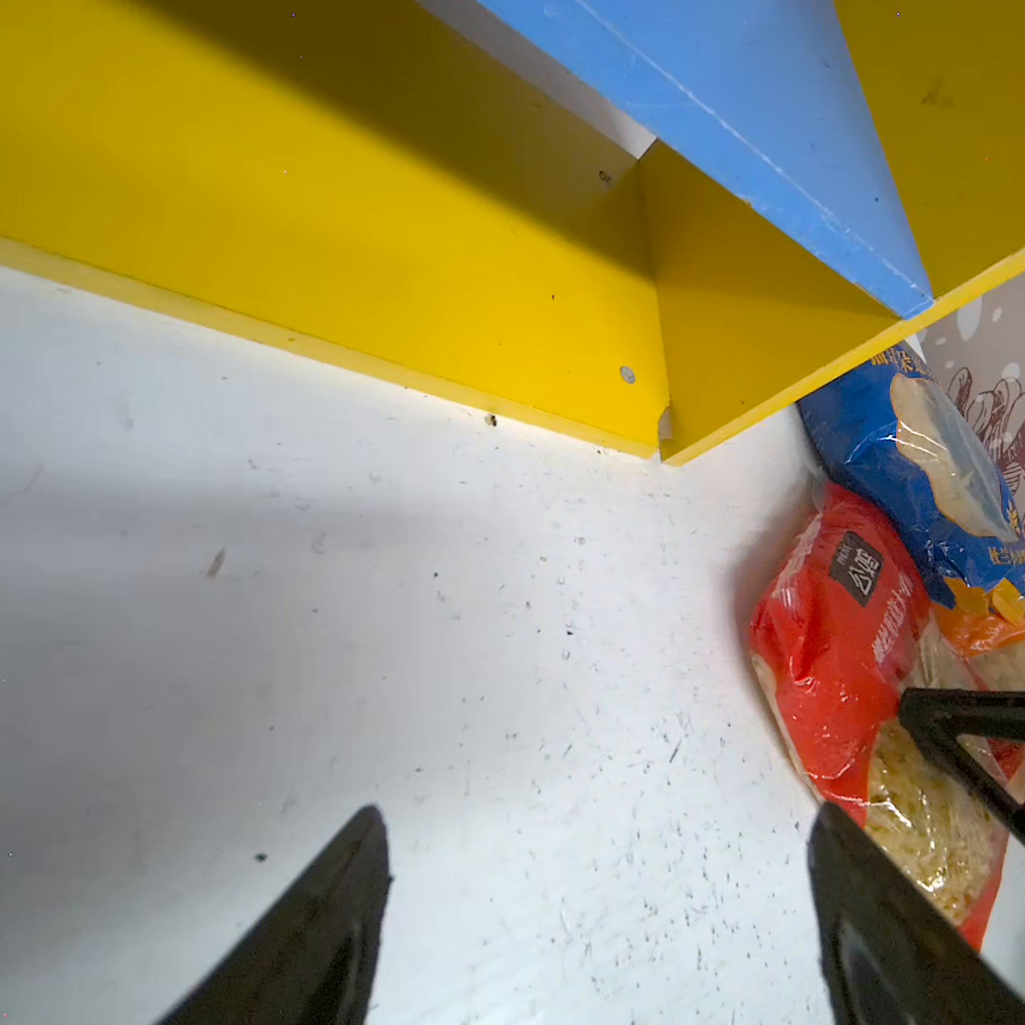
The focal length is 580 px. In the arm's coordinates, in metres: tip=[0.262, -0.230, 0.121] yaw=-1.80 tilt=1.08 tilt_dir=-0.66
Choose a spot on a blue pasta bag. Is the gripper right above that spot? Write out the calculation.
Blue pasta bag: at (898, 446)
Where the gripper would land: (361, 825)
Error right in the image ≈ 0.290 m
Error up in the image ≈ 0.199 m
Image right, in the arm's axes = (cos(yaw), sin(yaw)) = (cos(-1.80), sin(-1.80)) = (-0.227, -0.974)
Image up, in the arm's axes = (-sin(yaw), cos(yaw)) = (0.974, -0.227)
Move = error right * image right + error up * image up = 0.290 * (-0.227, -0.974) + 0.199 * (0.974, -0.227) = (0.128, -0.328) m
Goal = tip + move = (0.262, -0.230) + (0.128, -0.328) = (0.390, -0.558) m
Distance to move = sqrt(0.128^2 + (-0.328)^2) = 0.352 m
Lined up (within 0.02 m)? 0.352 >= 0.02, so no
